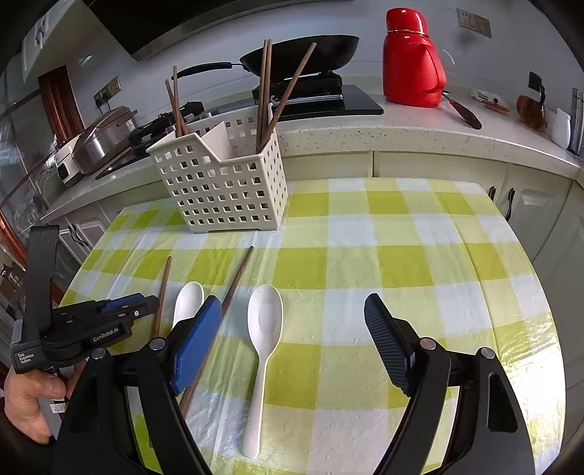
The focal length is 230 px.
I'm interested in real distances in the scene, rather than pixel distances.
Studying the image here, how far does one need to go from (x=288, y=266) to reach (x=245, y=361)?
0.11 meters

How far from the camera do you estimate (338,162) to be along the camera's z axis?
0.34m

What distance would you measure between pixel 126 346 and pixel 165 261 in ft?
0.45

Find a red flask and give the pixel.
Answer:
(412, 62)

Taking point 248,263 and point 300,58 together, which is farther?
point 300,58

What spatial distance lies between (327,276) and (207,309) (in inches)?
6.00

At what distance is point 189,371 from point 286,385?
0.378ft

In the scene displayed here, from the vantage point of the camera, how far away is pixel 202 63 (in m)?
0.66

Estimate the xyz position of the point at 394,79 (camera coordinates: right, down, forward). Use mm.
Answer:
(212, -340, 347)

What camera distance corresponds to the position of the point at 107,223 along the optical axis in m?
0.56

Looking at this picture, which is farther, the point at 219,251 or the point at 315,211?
the point at 315,211

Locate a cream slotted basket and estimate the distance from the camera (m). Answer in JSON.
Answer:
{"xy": [219, 190], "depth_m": 0.255}

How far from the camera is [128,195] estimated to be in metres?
0.45

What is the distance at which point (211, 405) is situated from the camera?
0.15 m

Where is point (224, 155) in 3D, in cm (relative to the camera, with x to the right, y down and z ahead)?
(-9.2, -11.4, 27.4)

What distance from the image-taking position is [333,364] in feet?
0.54

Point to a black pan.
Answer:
(303, 51)

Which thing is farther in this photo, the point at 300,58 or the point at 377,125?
the point at 300,58

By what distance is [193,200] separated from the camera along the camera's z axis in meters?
0.27

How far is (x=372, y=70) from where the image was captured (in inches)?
24.63
